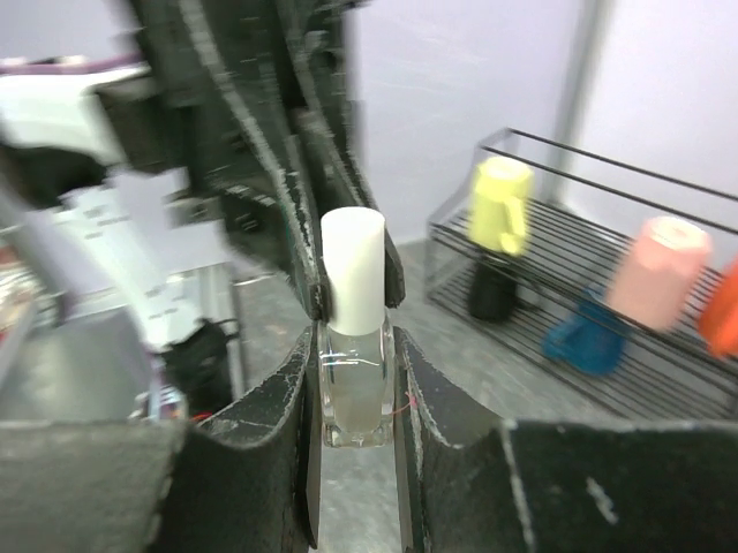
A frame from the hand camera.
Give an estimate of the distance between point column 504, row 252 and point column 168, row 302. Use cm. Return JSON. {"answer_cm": 44.3}
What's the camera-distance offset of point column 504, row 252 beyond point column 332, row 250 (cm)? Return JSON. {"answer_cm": 52.3}
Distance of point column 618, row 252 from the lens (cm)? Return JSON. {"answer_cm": 83.6}
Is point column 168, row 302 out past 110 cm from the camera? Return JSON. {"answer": false}
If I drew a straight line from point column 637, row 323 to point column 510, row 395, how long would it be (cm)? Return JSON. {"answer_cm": 19.9}
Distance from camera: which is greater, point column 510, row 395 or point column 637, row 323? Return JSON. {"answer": "point column 510, row 395"}
